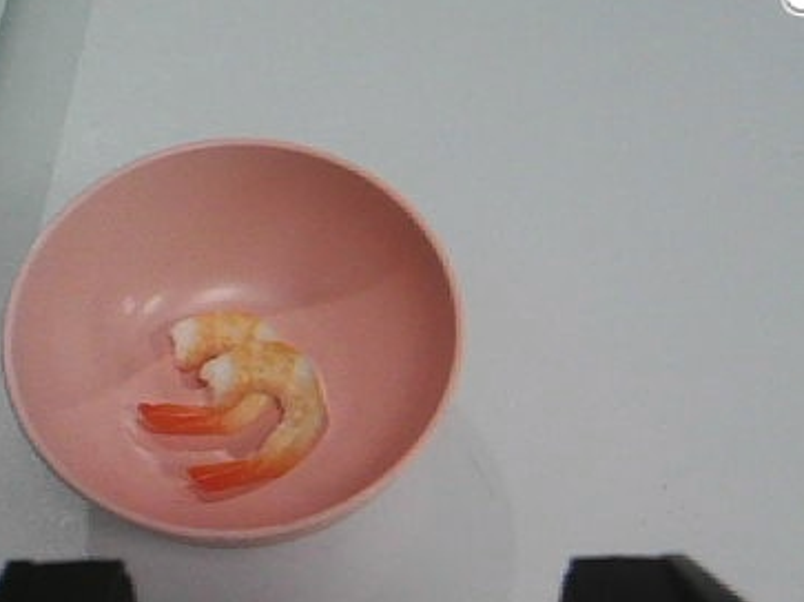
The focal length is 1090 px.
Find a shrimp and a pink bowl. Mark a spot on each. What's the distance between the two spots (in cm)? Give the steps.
Shrimp: pixel (273, 370), depth ≈ 35.7 cm
Pink bowl: pixel (282, 233), depth ≈ 36.9 cm
Offset in the image plane ≈ 4.6 cm
Depth offset = 36.9 - 35.7 = 1.2 cm
Straight-line distance = √(offset in the image plane² + depth offset²) = √(4.6² + 1.2²) = 4.8 cm
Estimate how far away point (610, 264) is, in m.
0.404
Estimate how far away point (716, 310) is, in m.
0.395
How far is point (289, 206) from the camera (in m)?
0.362
